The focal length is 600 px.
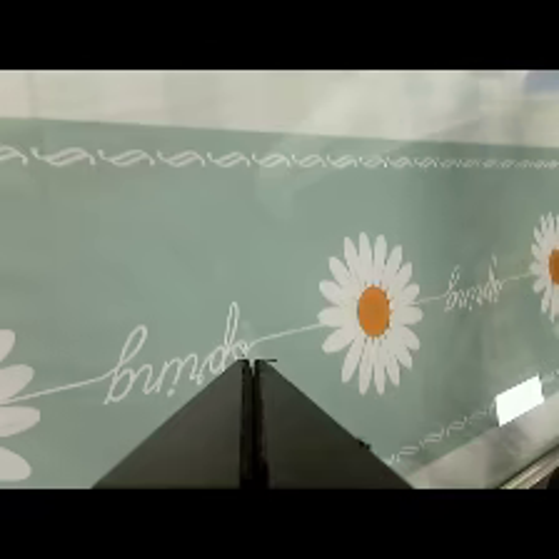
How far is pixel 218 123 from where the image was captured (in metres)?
0.359

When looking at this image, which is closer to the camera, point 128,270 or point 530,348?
point 128,270

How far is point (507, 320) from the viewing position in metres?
0.576

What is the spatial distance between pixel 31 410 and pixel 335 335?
212mm

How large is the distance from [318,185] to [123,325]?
17.5cm

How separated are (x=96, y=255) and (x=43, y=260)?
0.027 metres

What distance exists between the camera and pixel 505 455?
559mm

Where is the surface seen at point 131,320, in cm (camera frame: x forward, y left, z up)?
(31.6, 6.8, -1.7)

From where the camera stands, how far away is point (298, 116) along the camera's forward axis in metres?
0.402

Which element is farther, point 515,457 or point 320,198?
point 515,457

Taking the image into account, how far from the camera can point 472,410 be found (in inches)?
20.81

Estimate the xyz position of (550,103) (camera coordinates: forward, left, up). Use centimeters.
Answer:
(66.4, -32.1, 20.6)

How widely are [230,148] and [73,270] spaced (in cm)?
12.6

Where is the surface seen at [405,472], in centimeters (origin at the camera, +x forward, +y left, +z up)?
(46.1, -11.1, -14.1)

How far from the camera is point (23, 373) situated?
0.278 meters

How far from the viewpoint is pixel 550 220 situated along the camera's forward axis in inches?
25.42

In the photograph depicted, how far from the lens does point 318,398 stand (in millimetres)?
403

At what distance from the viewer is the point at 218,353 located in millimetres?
351

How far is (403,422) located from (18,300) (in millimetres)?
304

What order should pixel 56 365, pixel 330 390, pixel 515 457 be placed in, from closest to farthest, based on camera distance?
pixel 56 365, pixel 330 390, pixel 515 457

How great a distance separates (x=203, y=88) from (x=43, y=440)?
0.701 feet

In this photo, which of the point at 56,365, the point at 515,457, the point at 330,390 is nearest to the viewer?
the point at 56,365

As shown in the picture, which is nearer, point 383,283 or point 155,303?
point 155,303
